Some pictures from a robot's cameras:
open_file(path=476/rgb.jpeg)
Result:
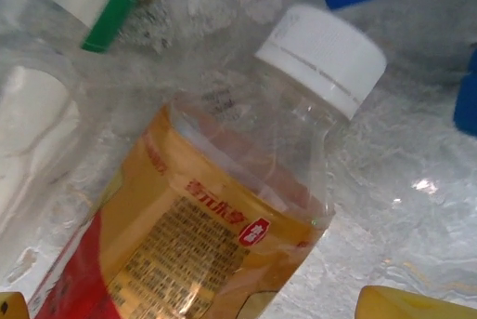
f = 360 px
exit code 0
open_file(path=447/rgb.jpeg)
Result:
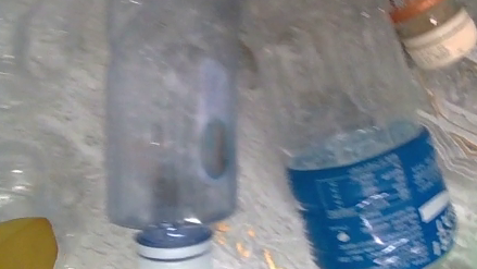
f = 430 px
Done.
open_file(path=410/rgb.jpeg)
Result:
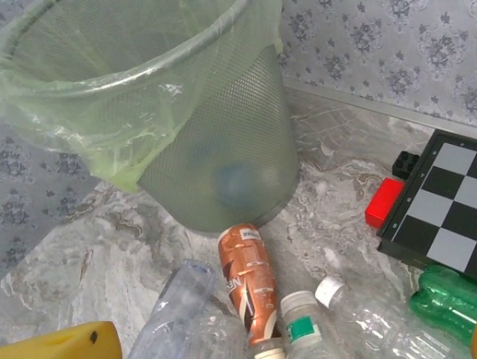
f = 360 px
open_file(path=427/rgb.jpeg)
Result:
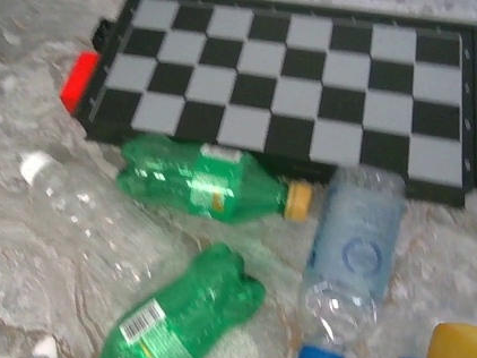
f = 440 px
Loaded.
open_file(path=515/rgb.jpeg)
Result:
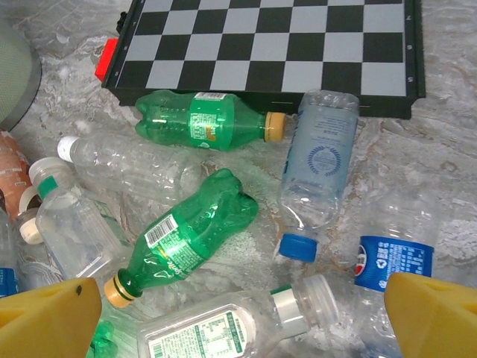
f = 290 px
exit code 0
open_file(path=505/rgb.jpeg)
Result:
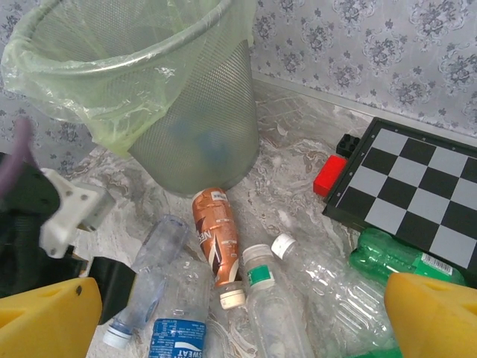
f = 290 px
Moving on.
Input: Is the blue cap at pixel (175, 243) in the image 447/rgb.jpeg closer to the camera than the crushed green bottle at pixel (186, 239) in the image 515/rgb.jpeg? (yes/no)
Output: Yes.
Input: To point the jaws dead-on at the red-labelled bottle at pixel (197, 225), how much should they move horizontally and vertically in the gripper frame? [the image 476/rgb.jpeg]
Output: 0.001 meters right, then 0.025 meters up.
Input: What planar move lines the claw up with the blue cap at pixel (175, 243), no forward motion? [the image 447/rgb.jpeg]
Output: 0.036 meters left, then 0.058 meters down.
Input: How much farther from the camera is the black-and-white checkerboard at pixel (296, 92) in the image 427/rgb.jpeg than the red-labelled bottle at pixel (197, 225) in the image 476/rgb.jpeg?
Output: 0.317 meters.
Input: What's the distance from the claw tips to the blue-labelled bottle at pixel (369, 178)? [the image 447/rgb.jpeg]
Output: Approx. 0.072 meters.
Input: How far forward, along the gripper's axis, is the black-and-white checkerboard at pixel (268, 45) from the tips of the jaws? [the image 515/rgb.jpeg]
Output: Approx. 0.293 meters.
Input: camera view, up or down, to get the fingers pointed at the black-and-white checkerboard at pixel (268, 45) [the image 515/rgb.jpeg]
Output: Up.
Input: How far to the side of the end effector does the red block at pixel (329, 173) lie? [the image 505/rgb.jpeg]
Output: 0.137 meters right.
